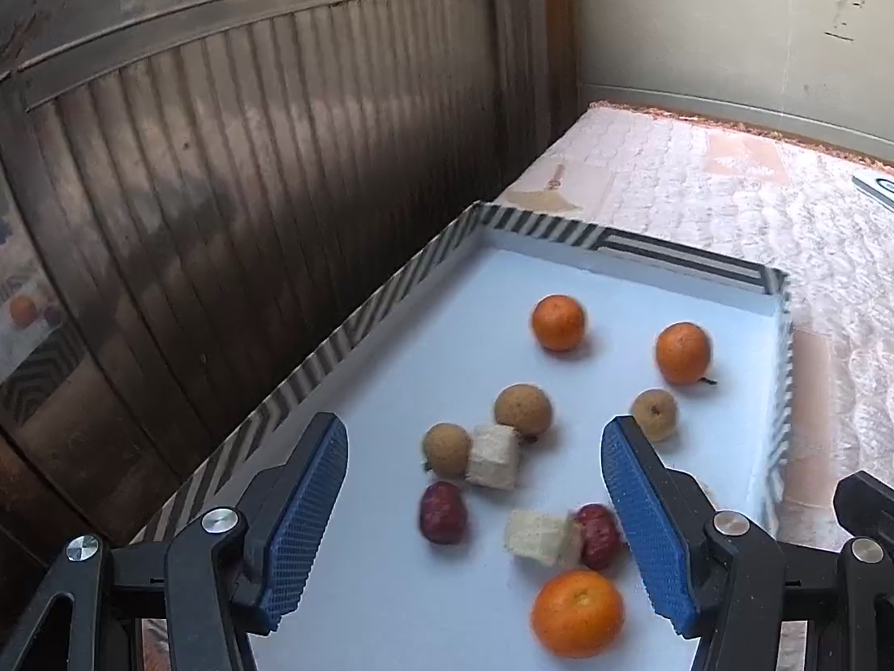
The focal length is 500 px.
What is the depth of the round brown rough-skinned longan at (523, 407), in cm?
22.9
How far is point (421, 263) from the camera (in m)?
0.310
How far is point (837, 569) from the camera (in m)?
0.060
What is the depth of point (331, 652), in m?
0.157
